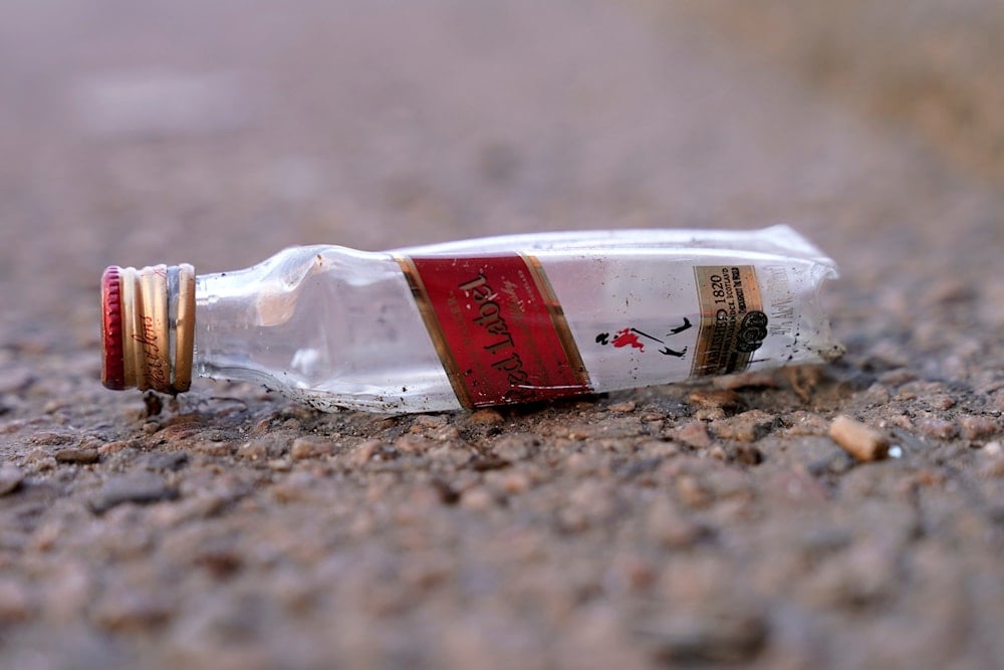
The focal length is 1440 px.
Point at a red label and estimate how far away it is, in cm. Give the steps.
Position in the image: (497, 329)
Edge pixels: (399, 259), (577, 394)
Span in pixels = √((577 - 399)² + (394 - 259)²) = 223 px
Physical span ≈ 3.5 cm
Distance from the camera = focal length × physical span / span in pixels = 1440 × 3.5 / 223 = 22.6 cm
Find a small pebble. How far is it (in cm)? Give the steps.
Position in the image: (132, 491)
Edge pixels: (91, 499), (176, 489)
Span in pixels = √((176 - 91)² + (499 - 489)²) = 86 px
Physical span ≈ 1.2 cm
Distance from the camera = focal length × physical span / span in pixels = 1440 × 1.2 / 86 = 20.1 cm
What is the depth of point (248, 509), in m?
0.203
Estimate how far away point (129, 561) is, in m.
0.193
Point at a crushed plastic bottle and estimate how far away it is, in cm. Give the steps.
Position in the image: (478, 316)
Edge pixels: (106, 337), (814, 301)
Span in pixels = √((814 - 106)² + (337 - 301)²) = 709 px
Physical span ≈ 11.3 cm
Distance from the camera = focal length × physical span / span in pixels = 1440 × 11.3 / 709 = 23.0 cm
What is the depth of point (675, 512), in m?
0.195
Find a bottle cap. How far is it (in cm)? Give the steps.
Position in the image: (148, 327)
Edge pixels: (145, 390), (150, 267)
Span in pixels = √((150 - 145)² + (390 - 267)²) = 123 px
Physical span ≈ 1.9 cm
Distance from the camera = focal length × physical span / span in pixels = 1440 × 1.9 / 123 = 22.2 cm
